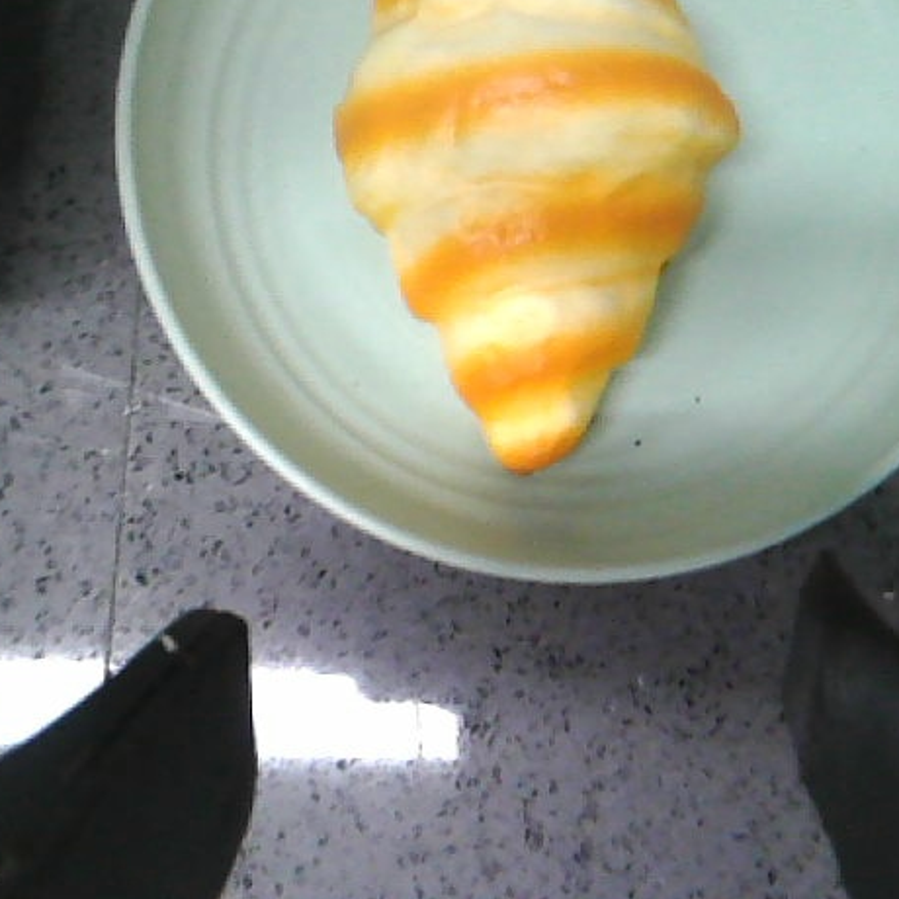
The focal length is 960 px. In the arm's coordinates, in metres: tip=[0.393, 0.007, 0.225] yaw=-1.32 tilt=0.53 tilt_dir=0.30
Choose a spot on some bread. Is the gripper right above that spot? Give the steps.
Bread: at (534, 120)
Where the gripper would land: (531, 627)
Gap right in the image: about 0.004 m
Gap up in the image: about 0.096 m
Image right, in the arm's axes = (cos(yaw), sin(yaw)) = (cos(-1.32), sin(-1.32)) = (0.248, -0.969)
Image up, in the arm's axes = (-sin(yaw), cos(yaw)) = (0.969, 0.248)
Move = gap right * image right + gap up * image up = 0.004 * (0.248, -0.969) + 0.096 * (0.969, 0.248) = (0.094, 0.020) m
Target = tip + move = (0.393, 0.007) + (0.094, 0.020) = (0.487, 0.027) m
Distance to move = sqrt(0.094^2 + 0.020^2) = 0.096 m
Lined up (within 0.02 m)? 0.096 >= 0.02, so no
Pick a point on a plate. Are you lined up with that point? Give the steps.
Plate: at (839, 296)
Where the gripper would land: (531, 627)
Gap right in the image: about 0.072 m
Gap up in the image: about 0.073 m
Image right, in the arm's axes = (cos(yaw), sin(yaw)) = (cos(-1.32), sin(-1.32)) = (0.248, -0.969)
Image up, in the arm's axes = (-sin(yaw), cos(yaw)) = (0.969, 0.248)
Move = gap right * image right + gap up * image up = 0.072 * (0.248, -0.969) + 0.073 * (0.969, 0.248) = (0.089, -0.052) m
Target = tip + move = (0.393, 0.007) + (0.089, -0.052) = (0.482, -0.045) m
Distance to move = sqrt(0.089^2 + (-0.052)^2) = 0.103 m
Lined up (within 0.02 m)? 0.103 >= 0.02, so no
